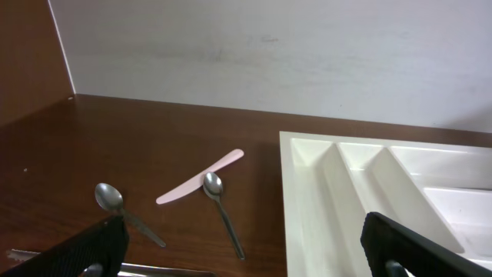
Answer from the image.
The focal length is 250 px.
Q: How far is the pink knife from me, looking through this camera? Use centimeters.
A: 36.4
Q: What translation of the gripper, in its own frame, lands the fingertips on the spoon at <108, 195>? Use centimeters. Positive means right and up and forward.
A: (-17.8, -13.4, 18.4)
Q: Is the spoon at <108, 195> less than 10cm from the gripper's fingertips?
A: No
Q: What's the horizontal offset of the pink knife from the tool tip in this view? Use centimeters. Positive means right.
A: -8.5
